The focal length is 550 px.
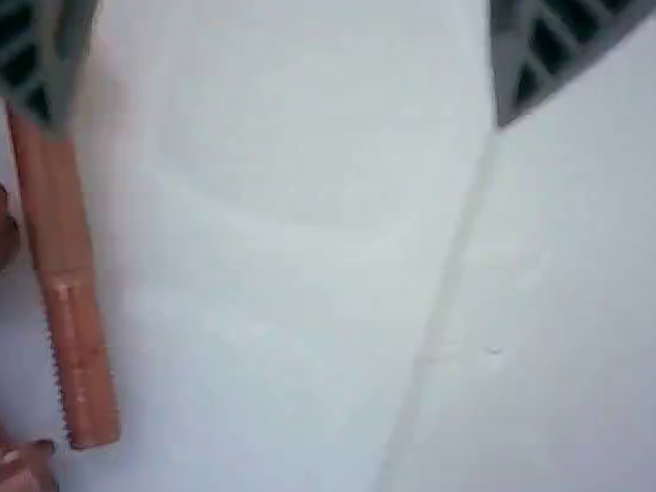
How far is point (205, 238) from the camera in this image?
15.1 centimetres

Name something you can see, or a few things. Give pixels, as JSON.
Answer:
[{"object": "bolt", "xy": [59, 305]}]

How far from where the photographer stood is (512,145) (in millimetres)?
168

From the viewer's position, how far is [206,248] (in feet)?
0.497

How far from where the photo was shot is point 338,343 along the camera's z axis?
16.0cm
